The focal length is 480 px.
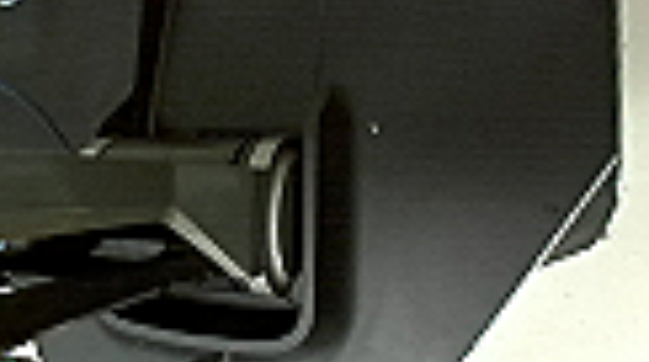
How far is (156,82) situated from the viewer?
48.1 cm

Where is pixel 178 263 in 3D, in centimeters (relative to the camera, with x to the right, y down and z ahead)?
(-8.3, 4.7, 27.1)

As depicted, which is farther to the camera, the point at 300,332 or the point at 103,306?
the point at 300,332

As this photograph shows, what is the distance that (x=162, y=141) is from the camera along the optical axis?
1.230ft

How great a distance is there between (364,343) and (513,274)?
12.3 cm

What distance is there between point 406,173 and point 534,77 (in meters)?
0.120

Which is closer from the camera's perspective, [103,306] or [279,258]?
[103,306]

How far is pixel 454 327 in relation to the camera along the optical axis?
36.6cm

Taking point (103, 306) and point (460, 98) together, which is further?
point (460, 98)

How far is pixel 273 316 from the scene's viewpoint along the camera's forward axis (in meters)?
0.405

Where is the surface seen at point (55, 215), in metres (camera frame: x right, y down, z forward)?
(-0.107, 0.014, 0.189)

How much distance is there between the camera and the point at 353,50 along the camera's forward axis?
0.397m

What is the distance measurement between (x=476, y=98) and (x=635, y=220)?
360 millimetres

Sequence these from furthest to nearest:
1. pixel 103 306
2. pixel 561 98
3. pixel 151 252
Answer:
1. pixel 561 98
2. pixel 151 252
3. pixel 103 306

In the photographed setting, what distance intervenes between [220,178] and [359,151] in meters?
0.137

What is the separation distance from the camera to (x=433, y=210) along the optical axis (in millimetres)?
376

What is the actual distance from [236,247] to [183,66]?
0.256 meters

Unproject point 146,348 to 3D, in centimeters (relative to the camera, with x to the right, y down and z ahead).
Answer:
(-16.0, 15.1, 43.0)

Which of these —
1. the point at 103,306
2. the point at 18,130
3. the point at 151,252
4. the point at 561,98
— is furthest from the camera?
the point at 18,130

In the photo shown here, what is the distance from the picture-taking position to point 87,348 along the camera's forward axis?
45.1 cm

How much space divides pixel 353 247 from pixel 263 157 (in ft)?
0.355

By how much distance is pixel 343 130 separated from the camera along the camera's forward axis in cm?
39.2

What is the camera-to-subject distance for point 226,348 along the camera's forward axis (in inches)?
14.90
